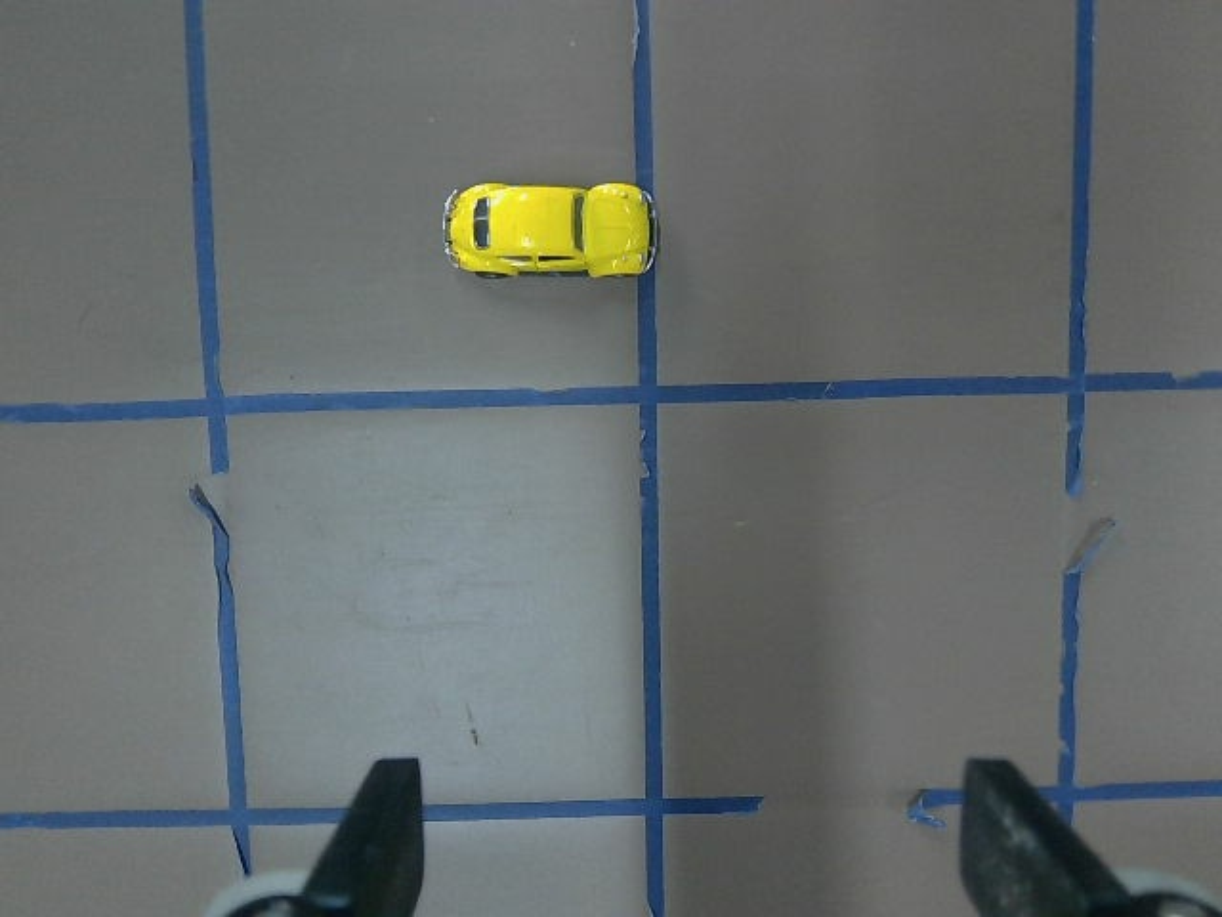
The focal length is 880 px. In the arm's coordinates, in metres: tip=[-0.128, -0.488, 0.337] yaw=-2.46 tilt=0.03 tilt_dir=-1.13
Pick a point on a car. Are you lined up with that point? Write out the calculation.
Car: pixel (550, 230)
Going straight down, the gripper lands at: (634, 517)
Error right in the image ≈ -0.043 m
Error up in the image ≈ 0.152 m
Image right, in the arm's axes = (cos(yaw), sin(yaw)) = (cos(-2.46), sin(-2.46)) = (-0.777, -0.630)
Image up, in the arm's axes = (-sin(yaw), cos(yaw)) = (0.630, -0.777)
Move = error right × image right + error up × image up = -0.043 × (-0.777, -0.630) + 0.152 × (0.630, -0.777) = (0.129, -0.091) m
Goal = tip + move = (-0.128, -0.488) + (0.129, -0.091) = (0.001, -0.579) m
Length of the move = √(0.129² + (-0.091)²) = 0.158 m
Lined up (within 0.02 m)? 0.158 ≥ 0.02, so no
